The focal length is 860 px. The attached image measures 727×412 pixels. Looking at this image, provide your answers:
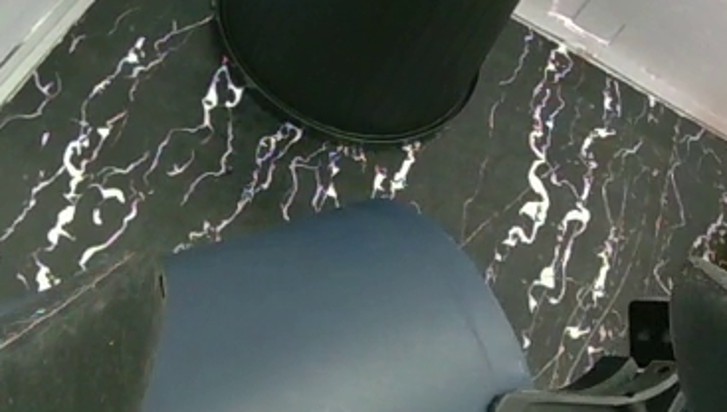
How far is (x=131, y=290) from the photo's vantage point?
13.9cm

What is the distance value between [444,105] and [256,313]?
36.7 centimetres

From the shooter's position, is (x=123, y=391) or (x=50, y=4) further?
(x=50, y=4)

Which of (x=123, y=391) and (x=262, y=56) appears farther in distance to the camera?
(x=262, y=56)

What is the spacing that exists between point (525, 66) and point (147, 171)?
368 mm

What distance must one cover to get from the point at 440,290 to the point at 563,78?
1.501 ft

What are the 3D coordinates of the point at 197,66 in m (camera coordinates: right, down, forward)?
(-0.129, -0.110, 0.677)

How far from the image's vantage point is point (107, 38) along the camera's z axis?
66.4 cm

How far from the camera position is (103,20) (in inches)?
26.29

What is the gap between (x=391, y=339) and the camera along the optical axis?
38.4cm

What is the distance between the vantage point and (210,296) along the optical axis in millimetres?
376

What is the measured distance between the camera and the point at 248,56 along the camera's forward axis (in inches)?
26.47

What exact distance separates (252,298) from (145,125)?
30.0 centimetres

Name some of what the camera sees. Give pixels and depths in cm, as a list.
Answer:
- container (333,409): 36.1 cm

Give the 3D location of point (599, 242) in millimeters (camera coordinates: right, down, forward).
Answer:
(204, 31, 728)

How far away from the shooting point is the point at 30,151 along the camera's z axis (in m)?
0.602

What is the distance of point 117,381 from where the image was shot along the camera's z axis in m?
0.133

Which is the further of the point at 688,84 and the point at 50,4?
the point at 688,84
